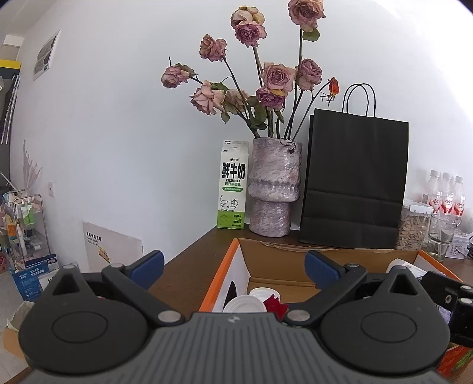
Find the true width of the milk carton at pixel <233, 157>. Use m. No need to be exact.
~0.07 meters

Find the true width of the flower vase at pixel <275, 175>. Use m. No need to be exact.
~0.12 meters

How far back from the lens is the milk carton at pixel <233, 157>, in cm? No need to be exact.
~56 centimeters

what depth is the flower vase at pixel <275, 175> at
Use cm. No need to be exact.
~50 centimeters

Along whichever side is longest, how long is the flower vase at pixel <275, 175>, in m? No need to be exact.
~0.24 meters

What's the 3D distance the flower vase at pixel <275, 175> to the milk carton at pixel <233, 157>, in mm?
~120 millimeters

